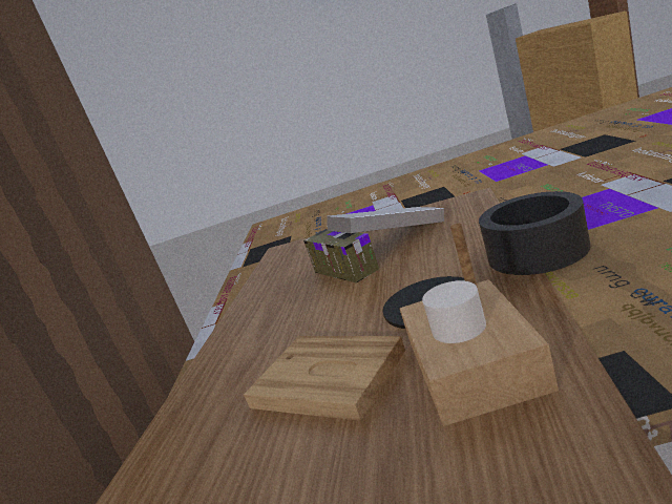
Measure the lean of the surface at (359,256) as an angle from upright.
0 degrees
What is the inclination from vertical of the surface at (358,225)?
0 degrees
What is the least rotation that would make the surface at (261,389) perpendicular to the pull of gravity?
0 degrees
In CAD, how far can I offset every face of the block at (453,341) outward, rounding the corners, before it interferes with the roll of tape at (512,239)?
3.0 inches
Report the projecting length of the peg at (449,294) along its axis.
1.1 inches
